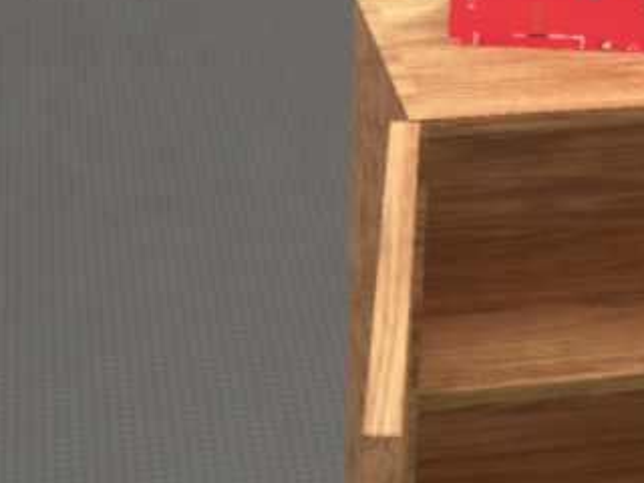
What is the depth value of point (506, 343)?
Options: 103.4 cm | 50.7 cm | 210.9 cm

103.4 cm

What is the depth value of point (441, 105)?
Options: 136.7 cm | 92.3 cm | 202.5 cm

92.3 cm

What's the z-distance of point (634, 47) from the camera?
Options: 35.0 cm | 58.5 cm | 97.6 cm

97.6 cm

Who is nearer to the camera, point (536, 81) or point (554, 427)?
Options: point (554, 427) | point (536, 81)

point (536, 81)

